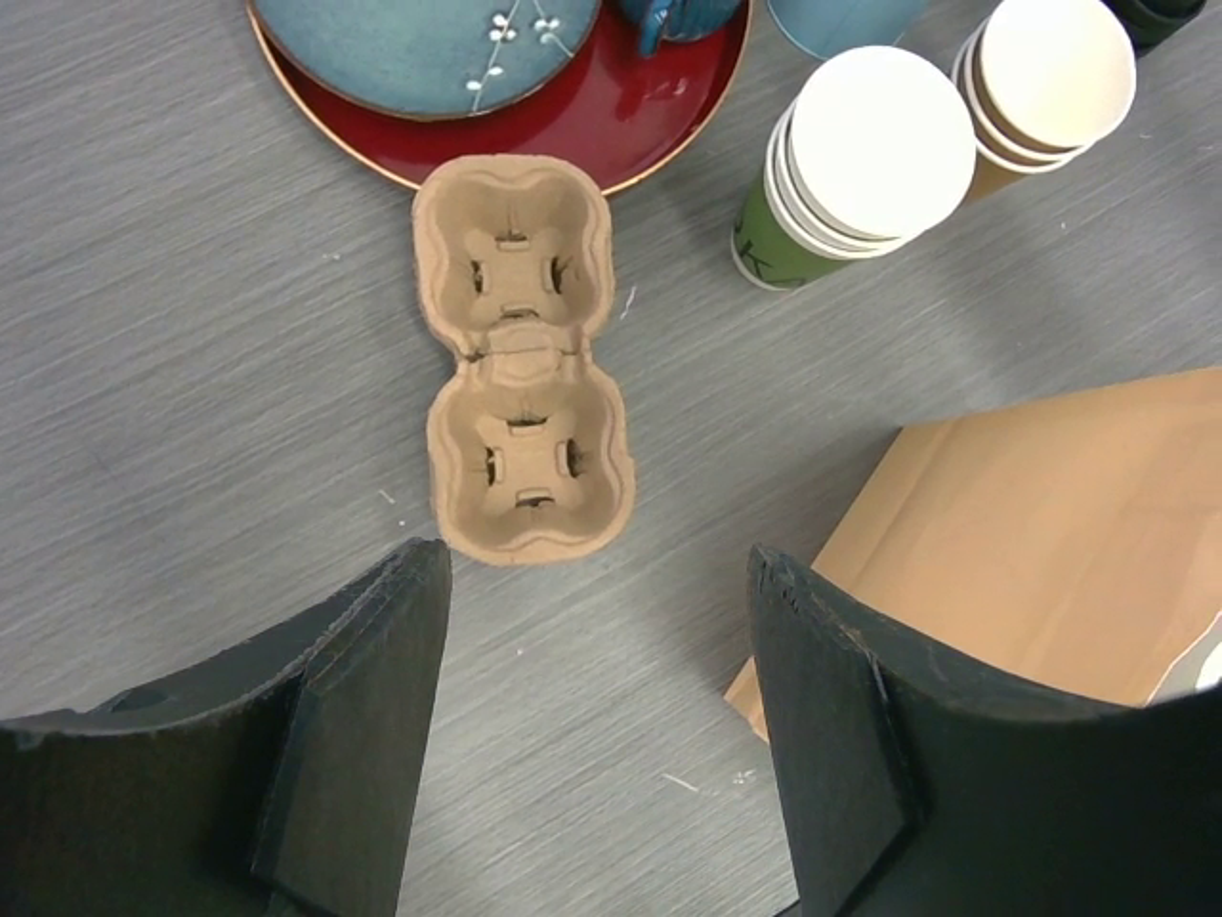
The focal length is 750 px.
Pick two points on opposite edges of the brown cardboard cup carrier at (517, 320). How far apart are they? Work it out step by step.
True size ≈ 21.3 cm
Endpoints: (503, 156), (540, 563)
Size in the image = √((540 - 503)² + (563 - 156)²) = 409 px
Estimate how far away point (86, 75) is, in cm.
42.6
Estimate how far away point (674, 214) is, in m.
0.472
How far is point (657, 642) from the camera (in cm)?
45.3
